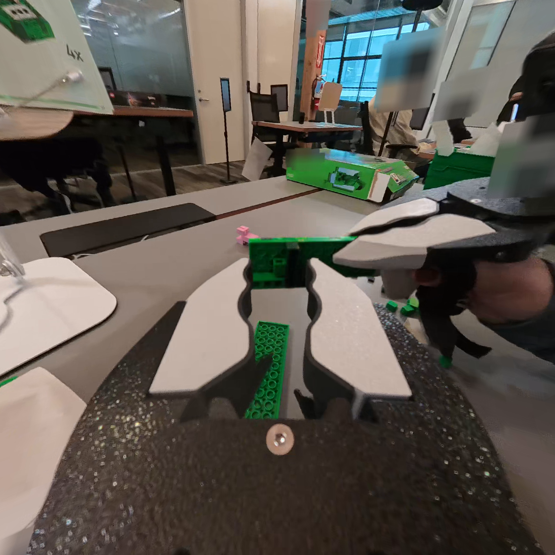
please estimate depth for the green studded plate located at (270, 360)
Approx. 20.0 centimetres.
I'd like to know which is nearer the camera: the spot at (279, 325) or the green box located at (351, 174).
The spot at (279, 325).
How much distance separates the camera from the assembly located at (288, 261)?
Approx. 15.4 centimetres.
